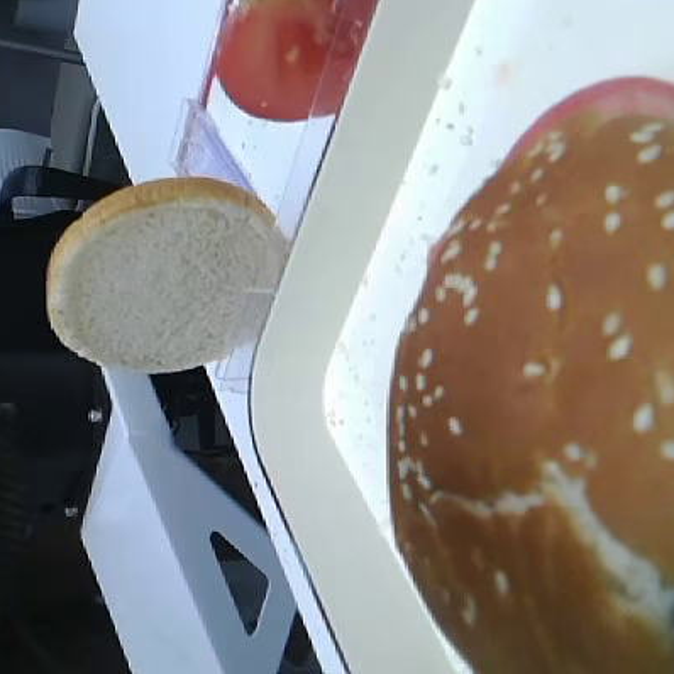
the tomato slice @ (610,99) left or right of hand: Right
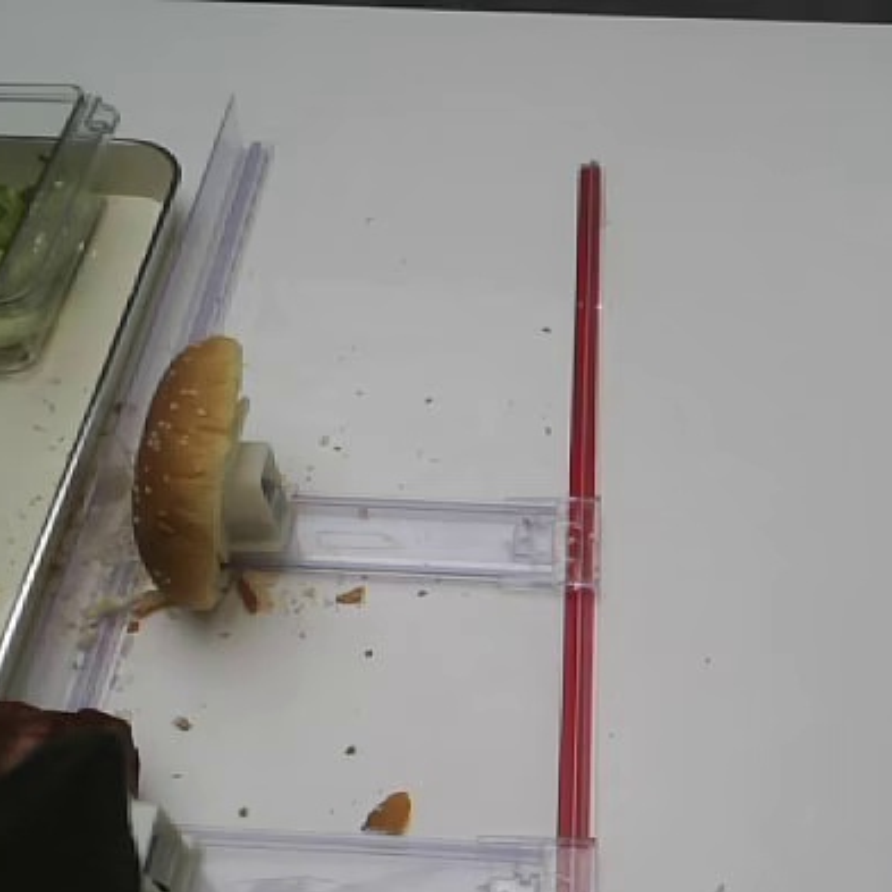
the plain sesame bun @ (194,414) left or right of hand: Left
